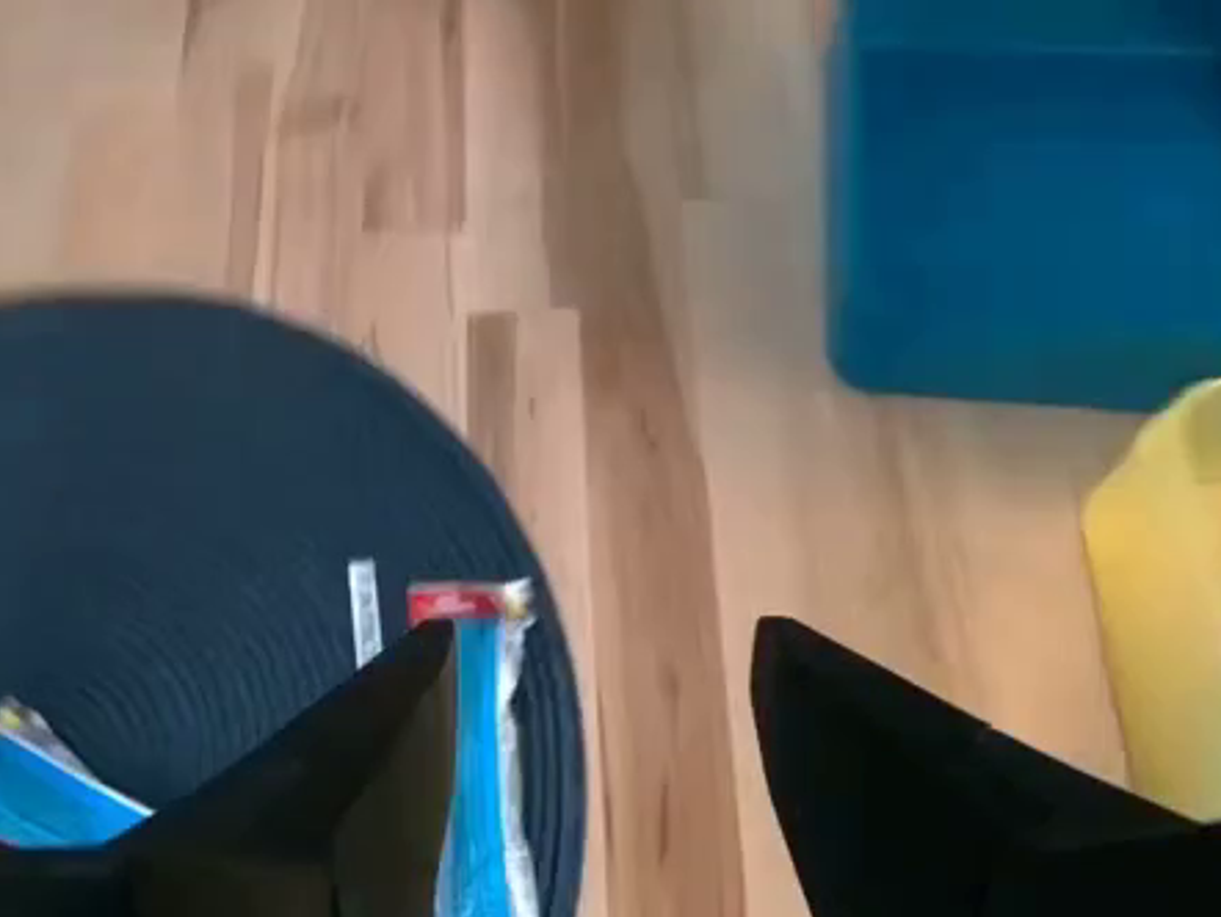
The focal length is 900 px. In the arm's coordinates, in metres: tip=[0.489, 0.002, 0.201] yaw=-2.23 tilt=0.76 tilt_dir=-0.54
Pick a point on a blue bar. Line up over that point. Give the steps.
Blue bar: pixel (490, 760)
Going straight down, the gripper lands at: (618, 791)
Error right in the image ~ -0.039 m
Error up in the image ~ 0.006 m
Image right, in the arm's axes = (cos(yaw), sin(yaw)) = (cos(-2.23), sin(-2.23)) = (-0.612, -0.790)
Image up, in the arm's axes = (-sin(yaw), cos(yaw)) = (0.790, -0.612)
Move = error right * image right + error up * image up = -0.039 * (-0.612, -0.790) + 0.006 * (0.790, -0.612) = (0.029, 0.027) m
Target = tip + move = (0.489, 0.002) + (0.029, 0.027) = (0.518, 0.029) m
Distance to move = sqrt(0.029**2 + 0.027**2) = 0.040 m
Lined up already (within 0.02 m)? 0.040 >= 0.02, so no
